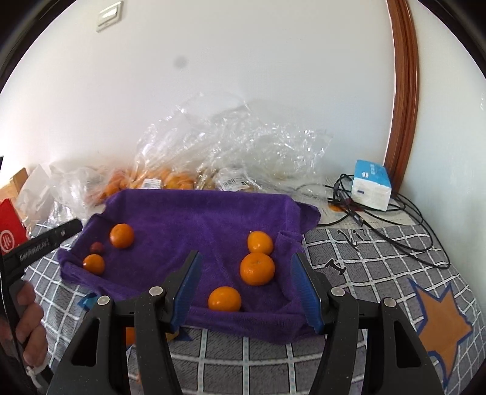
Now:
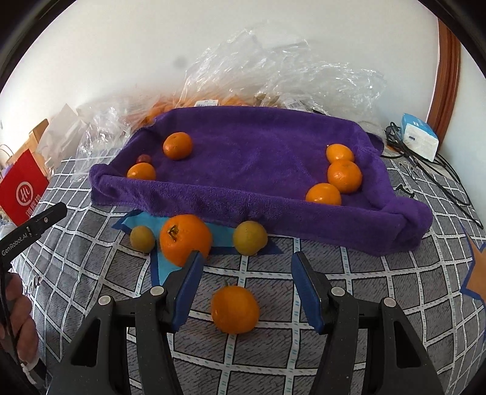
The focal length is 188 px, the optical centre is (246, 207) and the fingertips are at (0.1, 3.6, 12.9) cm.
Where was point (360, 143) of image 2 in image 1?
[286, 224]
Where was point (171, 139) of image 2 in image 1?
[115, 231]
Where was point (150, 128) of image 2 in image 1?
[101, 214]
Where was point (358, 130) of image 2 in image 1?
[289, 205]
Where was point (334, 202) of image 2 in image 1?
[230, 306]
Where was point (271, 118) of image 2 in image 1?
[204, 201]
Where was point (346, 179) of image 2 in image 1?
[254, 275]
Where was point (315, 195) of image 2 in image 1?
[214, 300]
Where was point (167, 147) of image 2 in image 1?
[112, 238]
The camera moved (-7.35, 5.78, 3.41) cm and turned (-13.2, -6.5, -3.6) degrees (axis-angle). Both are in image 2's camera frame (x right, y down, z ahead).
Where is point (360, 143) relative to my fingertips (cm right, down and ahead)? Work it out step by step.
Match in image 1: (286, 224)
Lens distortion: too large to triangulate
Estimated depth ≈ 21.5 cm
Right of the camera ≈ 15.8 cm
Down from the camera ≈ -8.8 cm
Offset = (right, down, depth) − fingertips = (15.8, -8.8, 21.5) − (0.1, 3.6, 12.9) = (15.7, -12.4, 8.6) cm
Between the fingers? no
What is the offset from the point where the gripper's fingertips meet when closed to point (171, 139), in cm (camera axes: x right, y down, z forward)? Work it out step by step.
Match in image 1: (115, 231)
Lens distortion: too large to triangulate
Estimated depth ≈ 22.0 cm
Right of the camera ≈ -9.8 cm
Down from the camera ≈ -8.8 cm
Offset = (right, down, depth) − fingertips = (-9.8, -8.8, 22.0) − (0.1, 3.6, 12.9) = (-9.9, -12.4, 9.1) cm
Between the fingers? no
